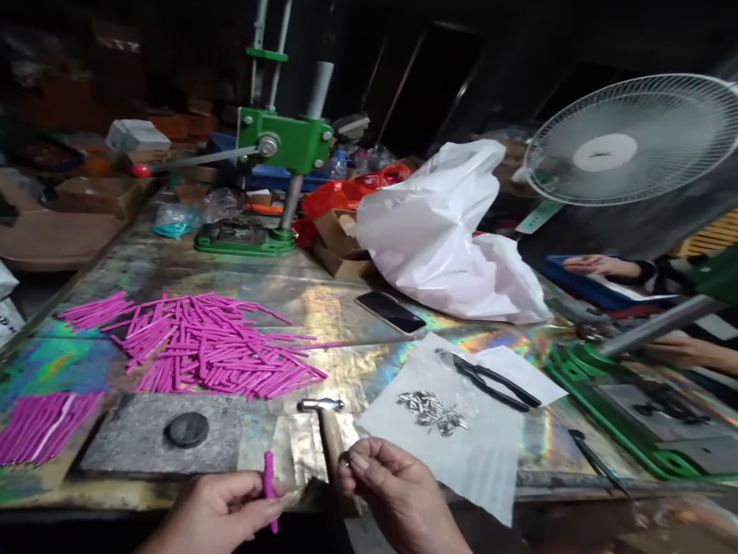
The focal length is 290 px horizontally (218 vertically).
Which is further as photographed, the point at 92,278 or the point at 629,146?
the point at 629,146

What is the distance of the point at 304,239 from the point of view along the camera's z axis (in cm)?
83.0

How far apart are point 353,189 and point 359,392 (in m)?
0.62

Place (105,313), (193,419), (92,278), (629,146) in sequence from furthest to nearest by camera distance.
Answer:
1. (629,146)
2. (92,278)
3. (105,313)
4. (193,419)

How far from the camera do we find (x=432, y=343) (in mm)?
616

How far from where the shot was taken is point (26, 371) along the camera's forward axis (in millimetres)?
291

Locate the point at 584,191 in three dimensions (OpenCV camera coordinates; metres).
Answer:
(0.696, -0.385, 1.297)

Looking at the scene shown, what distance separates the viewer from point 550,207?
1.46 m

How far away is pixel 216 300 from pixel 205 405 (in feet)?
0.97

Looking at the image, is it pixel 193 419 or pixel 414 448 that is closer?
pixel 193 419

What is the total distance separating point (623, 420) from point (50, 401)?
83.0 centimetres

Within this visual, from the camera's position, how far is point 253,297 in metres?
0.59

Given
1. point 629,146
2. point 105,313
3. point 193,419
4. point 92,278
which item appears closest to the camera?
point 193,419

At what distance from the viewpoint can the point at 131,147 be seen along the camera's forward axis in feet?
3.49

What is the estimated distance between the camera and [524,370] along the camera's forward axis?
0.63 metres

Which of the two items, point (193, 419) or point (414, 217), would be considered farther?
point (414, 217)

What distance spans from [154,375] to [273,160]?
588 mm

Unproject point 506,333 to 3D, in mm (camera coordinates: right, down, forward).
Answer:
(279, 162, 743)

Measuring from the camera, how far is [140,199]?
105.3 centimetres

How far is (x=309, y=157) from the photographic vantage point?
2.051 feet

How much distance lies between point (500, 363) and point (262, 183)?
3.106ft

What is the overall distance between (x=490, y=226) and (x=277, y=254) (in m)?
2.11

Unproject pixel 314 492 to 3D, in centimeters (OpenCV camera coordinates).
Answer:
(-5.9, 31.4, 30.7)
